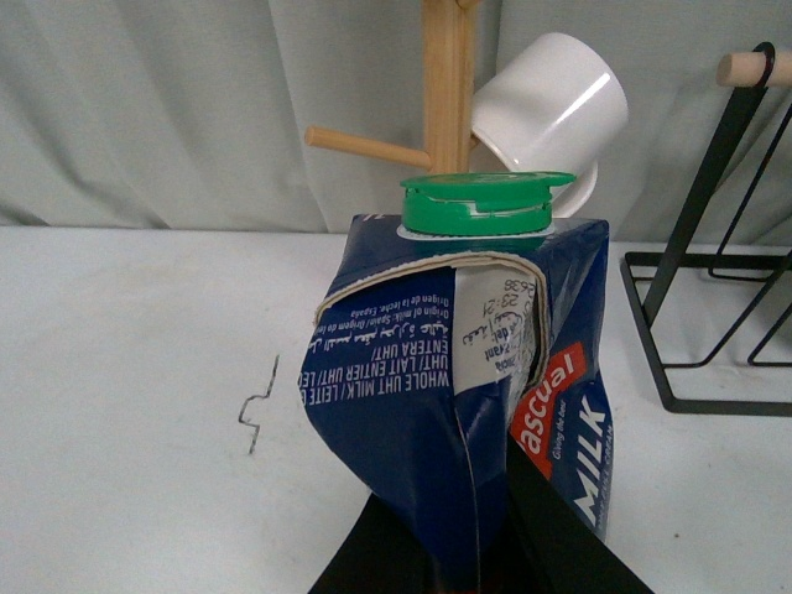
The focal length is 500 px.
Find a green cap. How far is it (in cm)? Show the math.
Pixel: (477, 202)
Endpoints: (404, 206), (551, 203)
Size in pixels = √((551 − 404)² + (206 − 203)²) = 147 px
True size ≈ 2.7 cm
Distance from the camera = focal length × true size / size in pixels = 500 × 2.7 / 147 = 9.2 cm
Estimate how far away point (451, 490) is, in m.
0.06
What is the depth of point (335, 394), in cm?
7.0
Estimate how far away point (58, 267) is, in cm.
42.3
